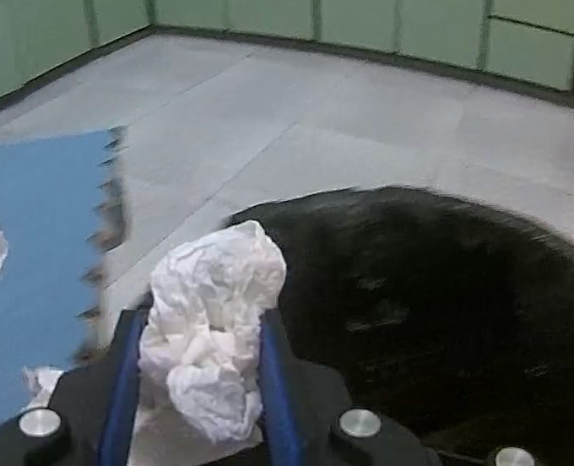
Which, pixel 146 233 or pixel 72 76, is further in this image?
pixel 72 76

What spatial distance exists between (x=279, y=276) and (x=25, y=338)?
22.8cm

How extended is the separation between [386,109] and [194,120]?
2.124ft

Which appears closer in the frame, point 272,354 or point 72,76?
point 272,354

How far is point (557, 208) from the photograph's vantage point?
125.4cm

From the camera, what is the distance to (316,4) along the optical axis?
202.6cm

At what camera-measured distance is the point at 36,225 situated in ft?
1.22

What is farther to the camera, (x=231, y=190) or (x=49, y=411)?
(x=231, y=190)

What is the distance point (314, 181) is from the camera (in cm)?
135.4

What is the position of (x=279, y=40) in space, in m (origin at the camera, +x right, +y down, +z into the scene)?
(-0.015, -0.864, 2.220)

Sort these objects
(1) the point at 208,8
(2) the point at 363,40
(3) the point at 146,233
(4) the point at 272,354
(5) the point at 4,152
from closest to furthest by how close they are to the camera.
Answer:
1. (4) the point at 272,354
2. (5) the point at 4,152
3. (3) the point at 146,233
4. (2) the point at 363,40
5. (1) the point at 208,8

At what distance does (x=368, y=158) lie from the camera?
4.747ft

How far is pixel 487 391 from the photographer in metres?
0.37

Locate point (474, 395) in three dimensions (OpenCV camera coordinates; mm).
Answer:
(152, 128, 379)

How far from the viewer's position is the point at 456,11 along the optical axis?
1775mm

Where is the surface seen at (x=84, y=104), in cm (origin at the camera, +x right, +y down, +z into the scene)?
(-74.7, -48.1, 178.4)

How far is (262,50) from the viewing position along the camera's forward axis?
221.2 centimetres

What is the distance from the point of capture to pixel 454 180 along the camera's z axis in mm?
1364

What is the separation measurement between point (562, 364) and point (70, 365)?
0.32 meters

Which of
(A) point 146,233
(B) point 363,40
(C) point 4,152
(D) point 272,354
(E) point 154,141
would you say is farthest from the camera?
(B) point 363,40

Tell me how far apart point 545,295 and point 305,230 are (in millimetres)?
178

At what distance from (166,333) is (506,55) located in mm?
2007

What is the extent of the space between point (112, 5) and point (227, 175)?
1.37 m
